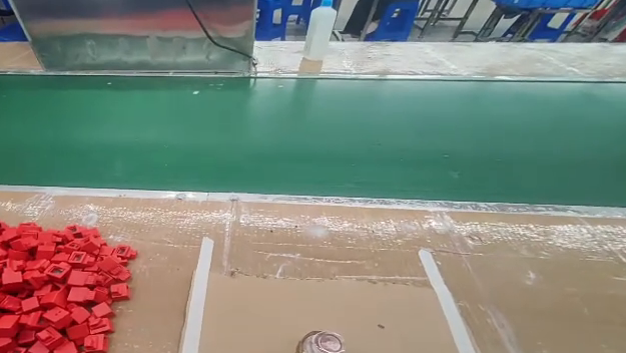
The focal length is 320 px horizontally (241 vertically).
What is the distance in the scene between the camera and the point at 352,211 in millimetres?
498

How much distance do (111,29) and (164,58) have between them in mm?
152

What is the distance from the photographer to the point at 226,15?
83.3cm

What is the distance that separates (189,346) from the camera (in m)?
0.264

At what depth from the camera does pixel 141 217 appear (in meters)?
0.403

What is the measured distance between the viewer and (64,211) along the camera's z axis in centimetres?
38.8

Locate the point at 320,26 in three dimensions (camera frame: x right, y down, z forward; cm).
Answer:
(-0.1, -53.0, 102.7)

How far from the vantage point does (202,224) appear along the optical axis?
41.1 cm

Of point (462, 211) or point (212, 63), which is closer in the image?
point (462, 211)

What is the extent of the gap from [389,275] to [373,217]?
120 millimetres

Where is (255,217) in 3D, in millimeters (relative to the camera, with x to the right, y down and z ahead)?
(-79, 77, 444)

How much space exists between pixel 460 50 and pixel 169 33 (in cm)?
94.3

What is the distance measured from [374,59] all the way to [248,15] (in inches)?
18.12

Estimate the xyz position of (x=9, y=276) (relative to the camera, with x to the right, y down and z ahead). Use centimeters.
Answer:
(-29.2, 12.6, 22.8)

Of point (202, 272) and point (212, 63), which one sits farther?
point (212, 63)

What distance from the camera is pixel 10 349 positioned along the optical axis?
205mm

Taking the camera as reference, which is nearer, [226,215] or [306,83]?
[226,215]

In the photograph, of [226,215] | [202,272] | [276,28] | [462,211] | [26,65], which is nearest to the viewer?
[202,272]

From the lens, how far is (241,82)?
0.905 meters

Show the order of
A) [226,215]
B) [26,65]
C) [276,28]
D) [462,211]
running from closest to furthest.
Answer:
[226,215] → [462,211] → [26,65] → [276,28]

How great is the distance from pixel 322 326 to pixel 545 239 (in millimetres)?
362

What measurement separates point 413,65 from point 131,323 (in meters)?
1.132

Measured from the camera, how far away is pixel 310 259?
401 mm
